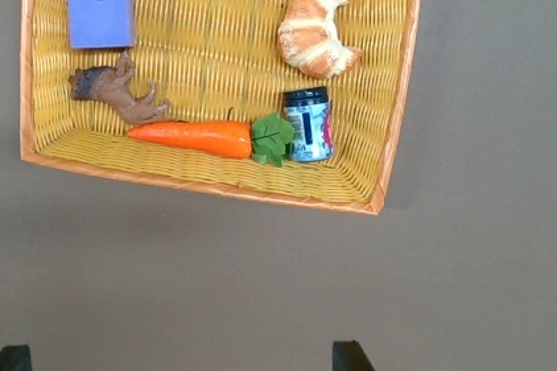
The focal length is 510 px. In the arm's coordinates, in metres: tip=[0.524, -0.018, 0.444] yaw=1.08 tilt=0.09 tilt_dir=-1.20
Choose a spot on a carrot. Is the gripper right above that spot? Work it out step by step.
Carrot: pixel (225, 139)
Where the gripper would land: (226, 151)
Offset right in the image ≈ 0.000 m
Offset up in the image ≈ 0.013 m
Image right, in the arm's axes = (cos(yaw), sin(yaw)) = (cos(1.08), sin(1.08)) = (0.471, 0.882)
Image up, in the arm's axes = (-sin(yaw), cos(yaw)) = (-0.882, 0.471)
Move = offset right × image right + offset up × image up = 0.000 × (0.471, 0.882) + 0.013 × (-0.882, 0.471) = (-0.011, 0.006) m
New position = tip + move = (0.524, -0.018) + (-0.011, 0.006) = (0.513, -0.012) m
Distance to move = √((-0.011)² + 0.006²) = 0.013 m
Lined up (within 0.02 m)? 0.013 < 0.02, so yes
